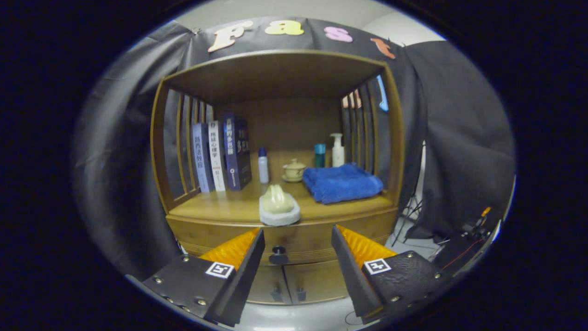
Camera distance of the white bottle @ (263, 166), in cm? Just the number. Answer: 50.6
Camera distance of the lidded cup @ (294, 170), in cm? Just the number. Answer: 49.6
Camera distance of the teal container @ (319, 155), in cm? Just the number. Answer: 51.6
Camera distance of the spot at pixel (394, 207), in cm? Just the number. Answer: 28.0
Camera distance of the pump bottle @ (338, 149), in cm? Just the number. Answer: 52.4
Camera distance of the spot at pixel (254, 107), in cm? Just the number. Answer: 56.5
